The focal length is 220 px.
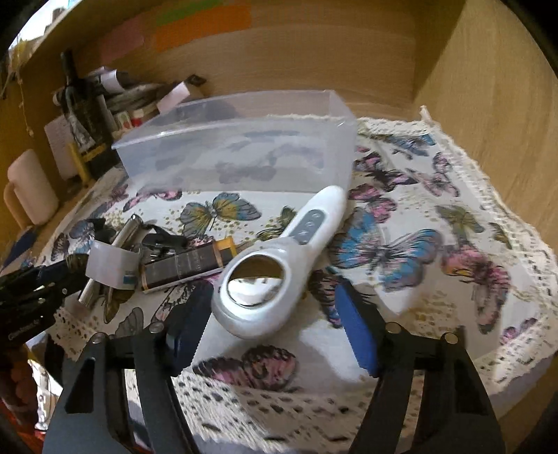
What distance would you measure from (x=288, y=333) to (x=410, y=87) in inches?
18.52

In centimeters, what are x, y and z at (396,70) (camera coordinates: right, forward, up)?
(23.6, 27.6, 31.1)

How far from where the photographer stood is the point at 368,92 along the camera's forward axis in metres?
0.326

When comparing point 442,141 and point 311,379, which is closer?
point 311,379

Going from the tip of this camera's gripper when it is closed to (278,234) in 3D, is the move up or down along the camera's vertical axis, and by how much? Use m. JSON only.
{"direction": "up", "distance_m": 0.035}

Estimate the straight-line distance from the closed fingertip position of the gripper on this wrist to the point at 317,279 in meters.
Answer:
0.030

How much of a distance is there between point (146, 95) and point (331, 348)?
446mm

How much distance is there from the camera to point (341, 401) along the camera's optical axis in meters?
0.079

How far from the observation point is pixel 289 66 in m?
0.316

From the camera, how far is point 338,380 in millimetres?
89

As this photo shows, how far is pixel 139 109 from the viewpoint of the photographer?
11.44 inches

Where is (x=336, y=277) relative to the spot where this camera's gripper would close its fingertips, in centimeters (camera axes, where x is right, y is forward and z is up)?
(4.1, 0.8, 0.6)

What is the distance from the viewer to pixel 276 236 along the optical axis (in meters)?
0.169

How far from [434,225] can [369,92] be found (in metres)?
0.329

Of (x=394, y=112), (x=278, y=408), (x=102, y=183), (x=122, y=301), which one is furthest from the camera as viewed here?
(x=394, y=112)

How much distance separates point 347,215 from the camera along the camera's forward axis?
17.9 cm

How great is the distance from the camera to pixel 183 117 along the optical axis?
30.4 cm

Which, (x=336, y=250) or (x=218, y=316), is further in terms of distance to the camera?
(x=336, y=250)

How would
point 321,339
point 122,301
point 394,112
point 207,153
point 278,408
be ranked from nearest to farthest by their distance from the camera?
point 278,408 → point 321,339 → point 122,301 → point 207,153 → point 394,112

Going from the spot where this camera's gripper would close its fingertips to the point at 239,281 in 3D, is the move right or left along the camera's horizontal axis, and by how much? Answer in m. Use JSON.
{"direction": "left", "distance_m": 0.018}

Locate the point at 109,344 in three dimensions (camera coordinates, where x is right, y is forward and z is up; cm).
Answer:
(-6.7, 5.9, -4.6)

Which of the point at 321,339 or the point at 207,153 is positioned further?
the point at 207,153

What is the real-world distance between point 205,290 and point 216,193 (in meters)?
0.135

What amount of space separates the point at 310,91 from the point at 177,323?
0.309 meters

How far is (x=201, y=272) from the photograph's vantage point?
13.9cm

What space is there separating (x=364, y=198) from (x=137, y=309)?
21.7cm

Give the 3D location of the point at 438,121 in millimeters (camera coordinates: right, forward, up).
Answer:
(268, 237, 180)
